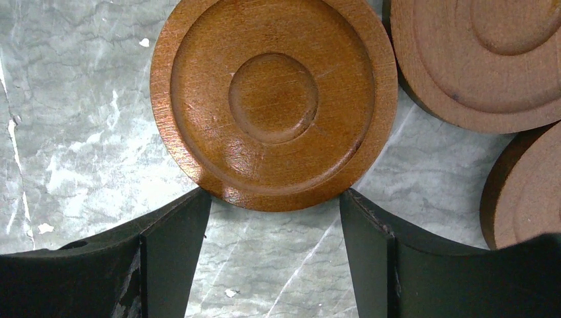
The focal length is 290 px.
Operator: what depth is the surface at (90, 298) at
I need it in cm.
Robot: Around 6.0 cm.
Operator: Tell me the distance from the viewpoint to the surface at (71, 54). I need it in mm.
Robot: About 133 mm.
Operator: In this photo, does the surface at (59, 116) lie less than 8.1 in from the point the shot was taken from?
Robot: yep
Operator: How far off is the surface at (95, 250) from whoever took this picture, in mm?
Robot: Close to 66 mm.
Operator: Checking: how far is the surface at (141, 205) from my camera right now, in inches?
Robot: Looks like 6.2 in.
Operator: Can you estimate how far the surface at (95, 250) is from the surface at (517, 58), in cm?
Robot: Somewhere around 16.8 cm.
